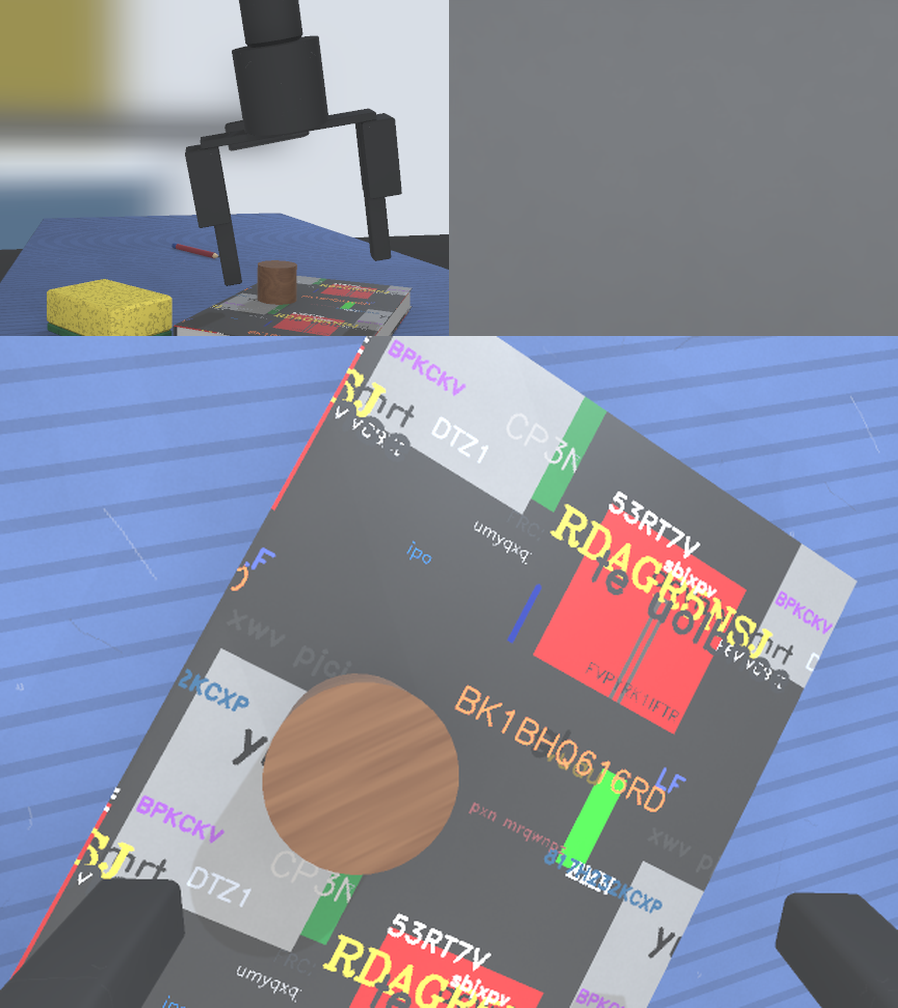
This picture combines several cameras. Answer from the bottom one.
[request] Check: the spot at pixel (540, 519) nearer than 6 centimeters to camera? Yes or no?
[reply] no
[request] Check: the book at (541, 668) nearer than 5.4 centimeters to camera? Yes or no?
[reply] no
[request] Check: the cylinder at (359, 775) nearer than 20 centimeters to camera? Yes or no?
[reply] yes
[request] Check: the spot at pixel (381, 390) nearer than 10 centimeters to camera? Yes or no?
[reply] no
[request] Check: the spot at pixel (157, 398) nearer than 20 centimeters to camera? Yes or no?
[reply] yes
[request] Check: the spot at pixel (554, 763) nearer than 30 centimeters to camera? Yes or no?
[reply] yes
